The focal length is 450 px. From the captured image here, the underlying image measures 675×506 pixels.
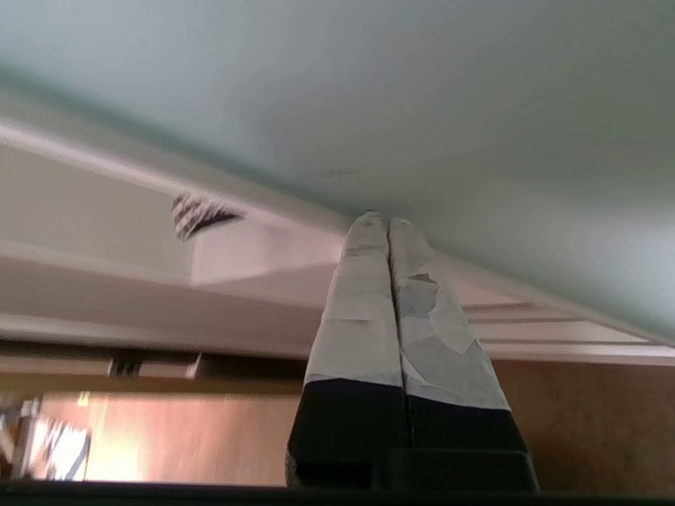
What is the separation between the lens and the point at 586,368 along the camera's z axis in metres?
0.838

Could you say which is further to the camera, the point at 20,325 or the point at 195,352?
the point at 195,352

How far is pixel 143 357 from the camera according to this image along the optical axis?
0.961 meters

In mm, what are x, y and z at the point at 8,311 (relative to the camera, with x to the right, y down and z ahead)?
(-496, 89, 683)

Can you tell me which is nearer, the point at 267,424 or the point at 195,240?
the point at 195,240

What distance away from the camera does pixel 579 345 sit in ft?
2.555

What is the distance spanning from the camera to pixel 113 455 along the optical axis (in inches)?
88.45

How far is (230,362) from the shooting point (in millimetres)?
1084

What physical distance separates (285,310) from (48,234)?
49.3 cm

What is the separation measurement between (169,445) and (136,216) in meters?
1.382

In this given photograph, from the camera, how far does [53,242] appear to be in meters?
0.711

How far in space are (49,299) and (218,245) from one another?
277mm

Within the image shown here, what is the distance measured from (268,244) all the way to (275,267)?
1.71 inches

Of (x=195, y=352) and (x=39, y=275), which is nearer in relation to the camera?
(x=39, y=275)

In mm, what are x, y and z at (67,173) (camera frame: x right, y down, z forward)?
(-431, -128, 726)

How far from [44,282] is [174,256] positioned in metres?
0.210

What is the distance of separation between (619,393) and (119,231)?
921mm

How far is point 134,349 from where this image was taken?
95.1cm

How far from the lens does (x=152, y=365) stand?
0.975 meters

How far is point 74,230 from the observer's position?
2.397ft

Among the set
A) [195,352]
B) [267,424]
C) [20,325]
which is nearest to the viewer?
[20,325]

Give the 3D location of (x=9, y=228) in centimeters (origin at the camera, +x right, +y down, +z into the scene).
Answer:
(-48.7, -3.6, 67.4)

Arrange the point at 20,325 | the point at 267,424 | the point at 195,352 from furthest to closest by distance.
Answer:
the point at 267,424
the point at 195,352
the point at 20,325
